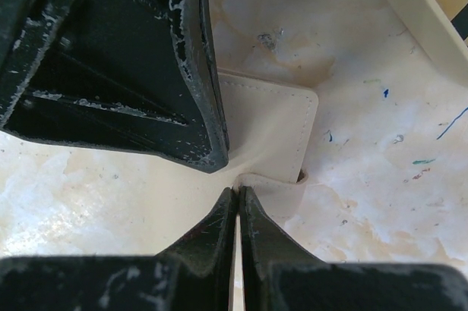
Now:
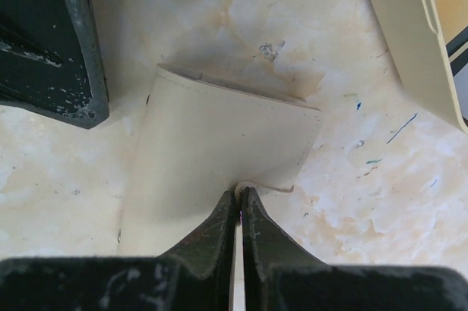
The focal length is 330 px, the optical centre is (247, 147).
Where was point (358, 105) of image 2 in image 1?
[386, 92]
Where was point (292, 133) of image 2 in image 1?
[282, 113]
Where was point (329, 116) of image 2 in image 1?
[350, 106]
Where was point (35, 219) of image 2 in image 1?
[89, 198]
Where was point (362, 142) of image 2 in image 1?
[400, 137]
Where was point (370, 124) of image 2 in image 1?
[407, 114]
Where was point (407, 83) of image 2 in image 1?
[435, 58]
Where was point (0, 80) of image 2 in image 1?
moved
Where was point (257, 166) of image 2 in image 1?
[253, 150]
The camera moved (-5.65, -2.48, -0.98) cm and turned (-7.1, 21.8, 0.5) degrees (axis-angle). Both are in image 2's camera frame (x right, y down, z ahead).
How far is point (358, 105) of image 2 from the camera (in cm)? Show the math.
In image 1: (386, 92)
Lens distortion: small
With the camera's turn undone = (386, 92) rotated by (7.1, -21.8, -0.5) degrees = (254, 54)
Shift in x = 254 − 358 = -104 px
Pixels from centre = 254 − 247 = 7 px
Depth = (focal length × move right − pixels from centre × move ahead) ÷ shift = (330 × (-5.65) − 7 × (-0.98)) ÷ (-104) = (-1864.5 − (-6.86)) ÷ (-104) = -1857.64 ÷ (-104) = 17.9 cm
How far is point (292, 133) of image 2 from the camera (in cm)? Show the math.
In image 1: (282, 113)
Lens distortion: small
With the camera's turn undone = (282, 113) rotated by (7.1, -21.8, -0.5) degrees = (153, 69)
Shift in x = 153 − 292 = -139 px
Pixels from centre = 153 − 247 = -94 px
Depth = (focal length × move right − pixels from centre × move ahead) ÷ shift = (330 × (-5.65) − (-94) × (-0.98)) ÷ (-139) = (-1864.5 − 92.12) ÷ (-139) = -1956.62 ÷ (-139) = 14.1 cm
